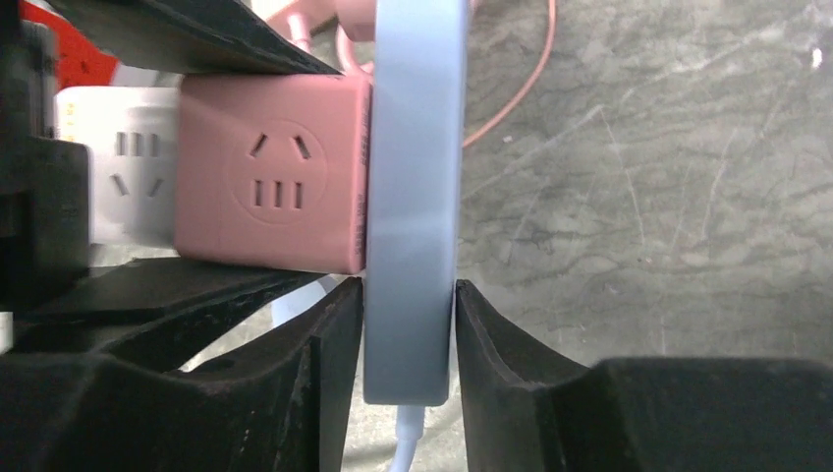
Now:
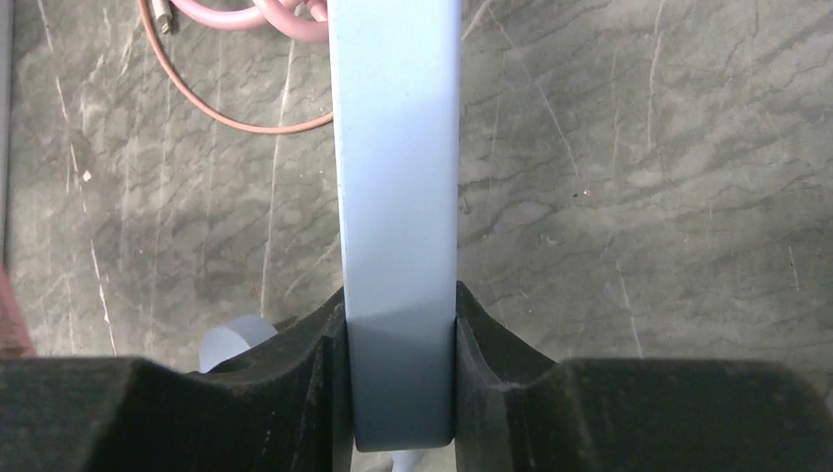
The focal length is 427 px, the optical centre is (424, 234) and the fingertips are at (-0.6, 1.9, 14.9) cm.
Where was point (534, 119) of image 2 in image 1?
[619, 197]
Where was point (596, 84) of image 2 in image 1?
[671, 183]
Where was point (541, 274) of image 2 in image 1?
[599, 314]
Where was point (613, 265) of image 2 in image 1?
[658, 318]
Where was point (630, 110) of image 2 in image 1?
[693, 208]
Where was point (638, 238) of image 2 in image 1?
[682, 302]
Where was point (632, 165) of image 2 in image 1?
[687, 248]
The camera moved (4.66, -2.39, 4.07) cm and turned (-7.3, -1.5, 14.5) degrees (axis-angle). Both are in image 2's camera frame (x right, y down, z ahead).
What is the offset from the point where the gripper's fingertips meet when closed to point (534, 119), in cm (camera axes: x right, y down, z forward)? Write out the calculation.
In image 1: (619, 197)
Lens distortion: small
Without the rotation = (619, 197) rotated by (7.3, 1.5, -14.5) degrees = (615, 90)
Disparity in x = 615 − 534 = 81 px
Pixels from centre = 615 − 424 = 191 px
Depth = (focal length × move right − pixels from centre × move ahead) ÷ disparity = (427 × 4.66 − 191 × 4.07) ÷ 81 = (1989.82 − 777.37) ÷ 81 = 1212.45 ÷ 81 = 15.0 cm
Right of the camera = (x − centre x) × depth ÷ focal length = (534 − 424) × 15.0 ÷ 427 = 3.9 cm
Down from the camera = (y − centre y) × depth ÷ focal length = (119 − 234) × 15.0 ÷ 427 = -4.0 cm
From the fingertips = (right, down, depth) − fingertips = (3.9, -4.0, 15.0) − (-0.6, 1.9, 14.9) = (4.5, -5.9, 0.1) cm
Would the fingertips close on that exact spot? no
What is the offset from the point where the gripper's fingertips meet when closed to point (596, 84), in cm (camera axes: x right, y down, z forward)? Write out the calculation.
In image 1: (671, 183)
Lens distortion: small
Without the rotation = (671, 183) rotated by (7.3, 1.5, -14.5) degrees = (666, 61)
Disparity in x = 666 − 596 = 70 px
Pixels from centre = 666 − 424 = 242 px
Depth = (focal length × move right − pixels from centre × move ahead) ÷ disparity = (427 × 4.66 − 242 × 4.07) ÷ 70 = (1989.82 − 984.94) ÷ 70 = 1004.88 ÷ 70 = 14.4 cm
Right of the camera = (x − centre x) × depth ÷ focal length = (596 − 424) × 14.4 ÷ 427 = 5.8 cm
Down from the camera = (y − centre y) × depth ÷ focal length = (84 − 234) × 14.4 ÷ 427 = -5.1 cm
From the fingertips = (right, down, depth) − fingertips = (5.8, -5.1, 14.4) − (-0.6, 1.9, 14.9) = (6.4, -7.0, -0.5) cm
Would the fingertips close on that exact spot? no
